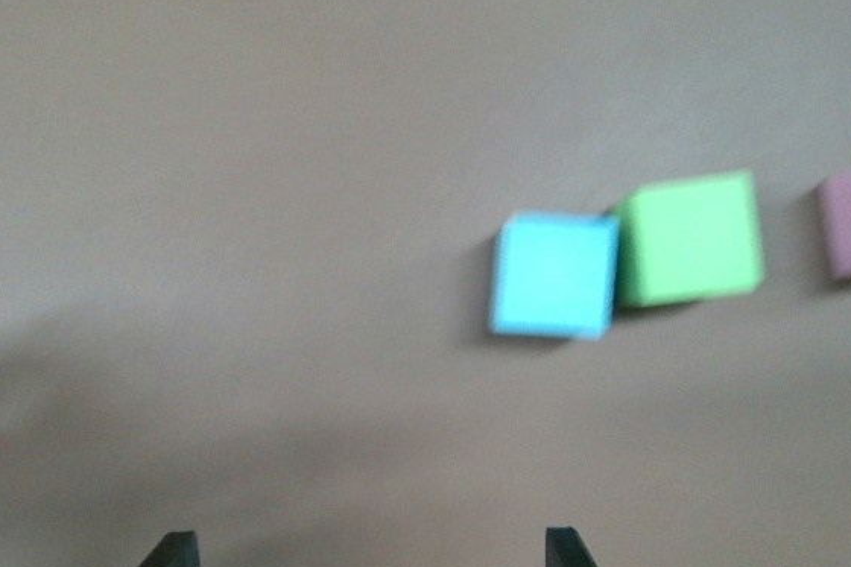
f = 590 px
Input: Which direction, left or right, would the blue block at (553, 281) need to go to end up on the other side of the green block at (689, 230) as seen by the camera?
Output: right
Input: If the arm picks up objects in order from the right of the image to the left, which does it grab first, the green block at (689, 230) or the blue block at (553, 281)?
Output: the green block
